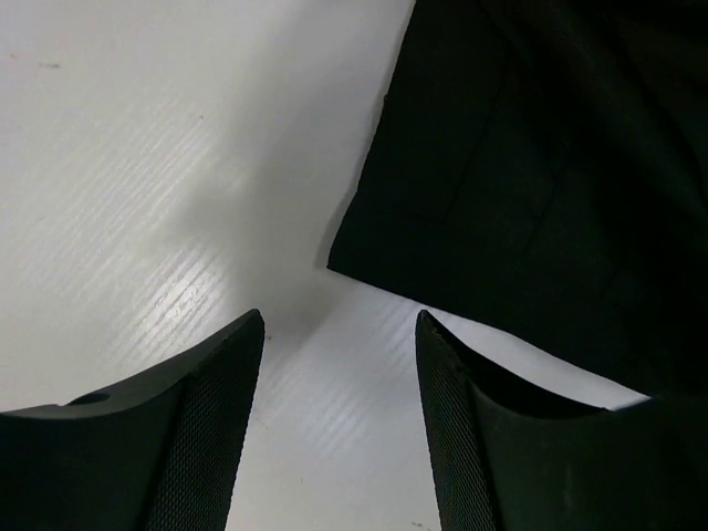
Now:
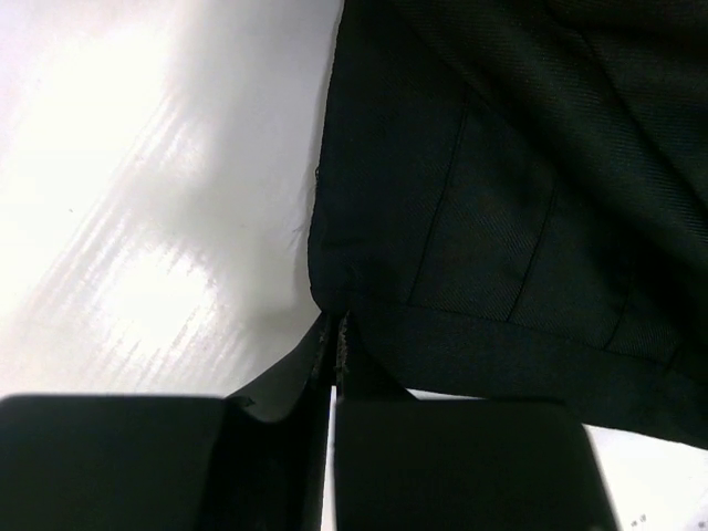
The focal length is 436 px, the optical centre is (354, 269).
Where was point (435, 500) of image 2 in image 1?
on the gripper
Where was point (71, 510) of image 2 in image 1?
on the gripper
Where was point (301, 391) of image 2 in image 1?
on the gripper
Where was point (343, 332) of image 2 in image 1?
on the gripper
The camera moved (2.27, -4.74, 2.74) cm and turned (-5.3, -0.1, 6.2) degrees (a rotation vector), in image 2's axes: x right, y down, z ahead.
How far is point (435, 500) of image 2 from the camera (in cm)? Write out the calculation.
In image 1: it moves with the camera, so can't triangulate
Depth by eye ≈ 2.9 cm
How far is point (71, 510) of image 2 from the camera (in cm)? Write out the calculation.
In image 1: it moves with the camera, so can't triangulate
Depth by eye ≈ 2.9 cm
